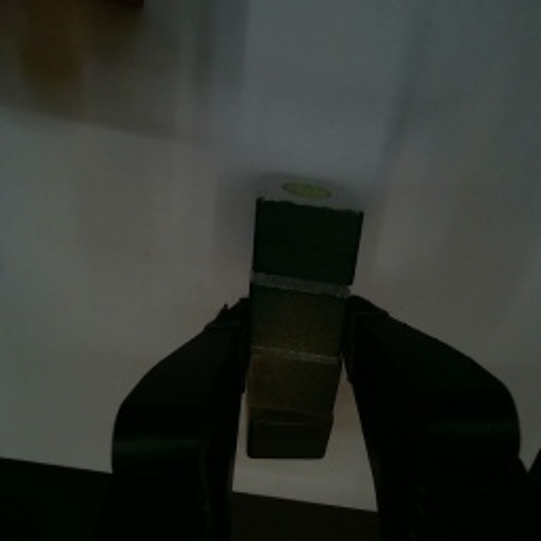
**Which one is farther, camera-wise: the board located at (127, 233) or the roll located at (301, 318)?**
the board

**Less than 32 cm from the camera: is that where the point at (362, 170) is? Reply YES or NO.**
YES

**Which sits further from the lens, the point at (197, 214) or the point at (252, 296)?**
the point at (197, 214)

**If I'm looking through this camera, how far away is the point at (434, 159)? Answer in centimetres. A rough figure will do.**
15 cm

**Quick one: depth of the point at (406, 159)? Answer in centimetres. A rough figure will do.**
15 cm

